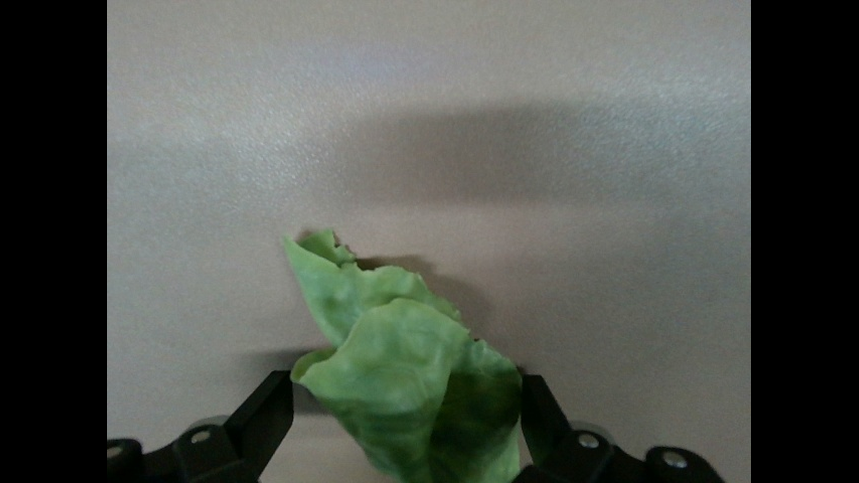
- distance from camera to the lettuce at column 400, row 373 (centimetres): 11.5
